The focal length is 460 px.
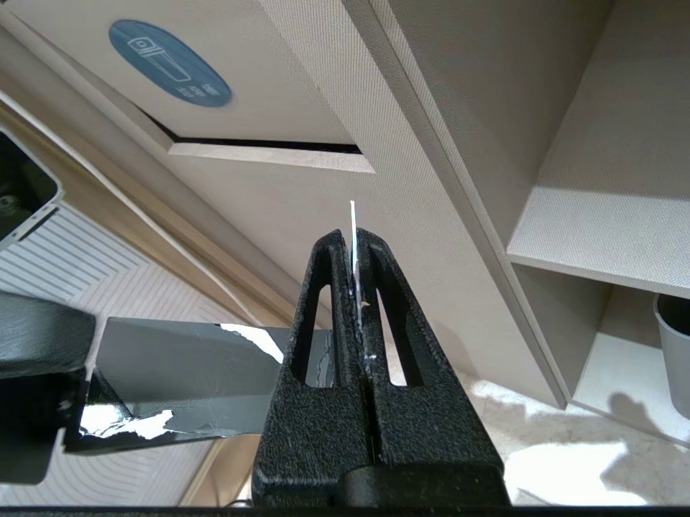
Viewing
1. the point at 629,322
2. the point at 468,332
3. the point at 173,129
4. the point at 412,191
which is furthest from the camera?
the point at 629,322

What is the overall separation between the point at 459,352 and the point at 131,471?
0.550m

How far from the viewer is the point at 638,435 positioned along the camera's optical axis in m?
0.646

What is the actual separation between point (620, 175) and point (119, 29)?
0.388 m

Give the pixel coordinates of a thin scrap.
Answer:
(356, 258)

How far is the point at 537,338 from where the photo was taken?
511 mm

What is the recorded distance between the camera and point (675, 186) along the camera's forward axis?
33.9cm

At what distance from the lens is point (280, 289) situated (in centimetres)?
78.1

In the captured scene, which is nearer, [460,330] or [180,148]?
[180,148]

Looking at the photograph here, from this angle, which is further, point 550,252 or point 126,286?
point 126,286

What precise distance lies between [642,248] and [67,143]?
0.554 meters

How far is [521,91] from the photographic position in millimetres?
347

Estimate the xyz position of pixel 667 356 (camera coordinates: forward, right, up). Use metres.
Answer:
(0.461, 0.305, -0.093)

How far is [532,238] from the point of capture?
0.374 metres

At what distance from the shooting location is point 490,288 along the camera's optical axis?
41.7 cm

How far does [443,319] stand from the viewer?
57.4 cm

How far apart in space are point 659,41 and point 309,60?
332 millimetres

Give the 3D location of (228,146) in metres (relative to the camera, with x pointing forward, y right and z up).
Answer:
(0.440, -0.111, 0.108)
